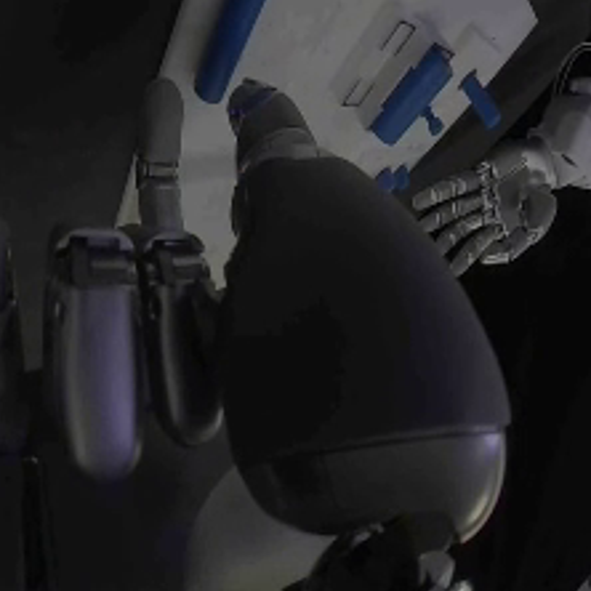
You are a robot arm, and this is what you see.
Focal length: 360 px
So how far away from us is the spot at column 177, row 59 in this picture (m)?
Estimated at 0.124 meters.
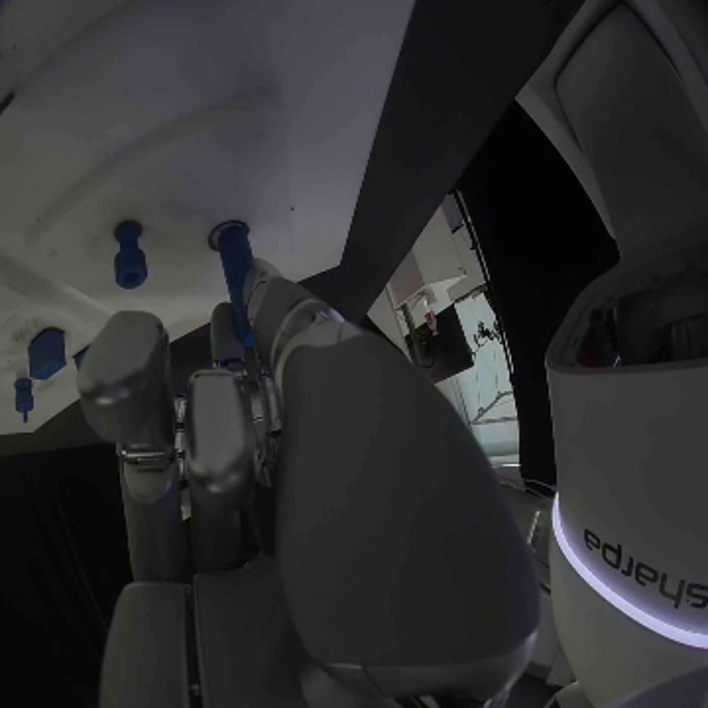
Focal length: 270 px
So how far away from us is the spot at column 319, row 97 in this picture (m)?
Estimated at 0.085 meters.
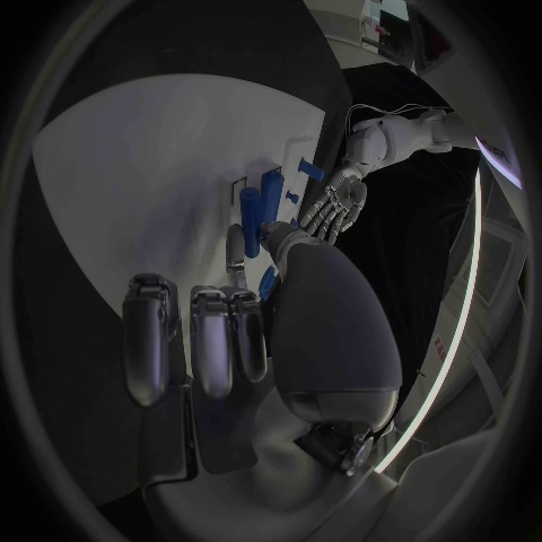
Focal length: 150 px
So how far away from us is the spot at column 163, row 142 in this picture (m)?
Estimated at 0.062 meters.
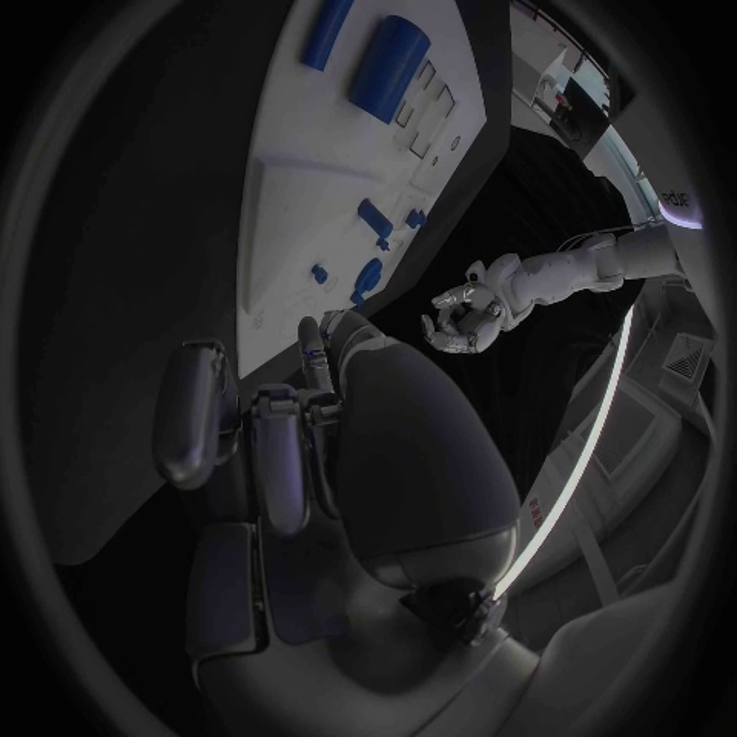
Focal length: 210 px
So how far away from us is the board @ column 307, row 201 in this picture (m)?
Estimated at 0.133 meters.
